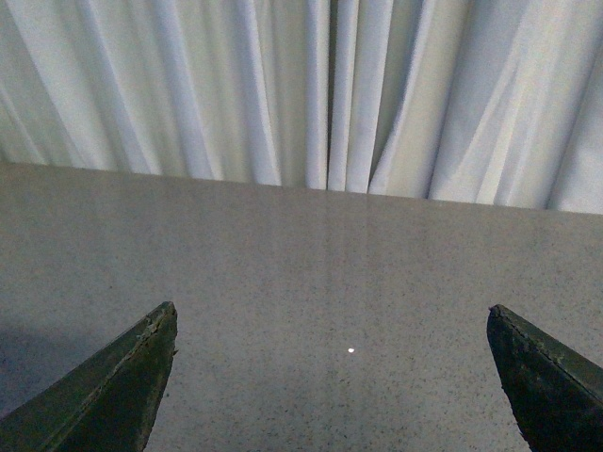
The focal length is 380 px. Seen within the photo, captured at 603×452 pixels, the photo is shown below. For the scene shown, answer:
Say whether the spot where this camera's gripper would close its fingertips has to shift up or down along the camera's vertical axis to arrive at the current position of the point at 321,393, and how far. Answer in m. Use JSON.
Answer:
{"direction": "down", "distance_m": 0.124}

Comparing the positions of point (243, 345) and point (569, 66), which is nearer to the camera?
point (243, 345)

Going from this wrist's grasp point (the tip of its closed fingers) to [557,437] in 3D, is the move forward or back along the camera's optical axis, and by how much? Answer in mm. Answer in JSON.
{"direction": "back", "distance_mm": 25}

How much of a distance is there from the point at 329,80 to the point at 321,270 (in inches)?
11.87

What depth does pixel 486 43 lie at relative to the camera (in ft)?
1.54

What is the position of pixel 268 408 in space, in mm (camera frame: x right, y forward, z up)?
(-28, 324, -154)

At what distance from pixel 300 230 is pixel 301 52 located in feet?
0.90

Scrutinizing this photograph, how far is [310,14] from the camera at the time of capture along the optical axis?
0.52 m

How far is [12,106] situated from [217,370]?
75.0cm

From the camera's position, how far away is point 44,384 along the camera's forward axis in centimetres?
35.1

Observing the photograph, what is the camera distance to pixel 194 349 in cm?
38.0

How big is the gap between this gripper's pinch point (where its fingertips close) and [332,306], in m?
0.34

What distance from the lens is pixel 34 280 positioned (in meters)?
0.48

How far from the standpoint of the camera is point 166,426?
31.2 cm

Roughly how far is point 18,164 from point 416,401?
0.93 metres

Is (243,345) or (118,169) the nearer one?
(243,345)

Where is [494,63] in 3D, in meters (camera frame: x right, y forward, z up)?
(0.246, 0.475, 0.213)

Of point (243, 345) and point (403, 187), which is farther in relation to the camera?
point (403, 187)

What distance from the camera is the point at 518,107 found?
1.667 feet

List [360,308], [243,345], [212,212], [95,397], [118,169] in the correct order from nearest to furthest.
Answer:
[95,397] < [243,345] < [360,308] < [212,212] < [118,169]

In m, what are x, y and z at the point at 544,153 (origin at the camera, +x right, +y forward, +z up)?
(0.367, 0.564, 0.116)

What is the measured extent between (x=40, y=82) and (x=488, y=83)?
778mm

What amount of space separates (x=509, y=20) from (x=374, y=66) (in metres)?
0.17

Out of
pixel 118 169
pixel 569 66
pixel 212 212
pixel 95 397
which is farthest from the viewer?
pixel 118 169

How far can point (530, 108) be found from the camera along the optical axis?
517 mm

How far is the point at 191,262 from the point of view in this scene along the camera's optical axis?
0.51 metres

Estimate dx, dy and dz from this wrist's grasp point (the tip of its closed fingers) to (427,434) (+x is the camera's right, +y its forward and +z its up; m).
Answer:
(0.094, 0.201, -0.143)
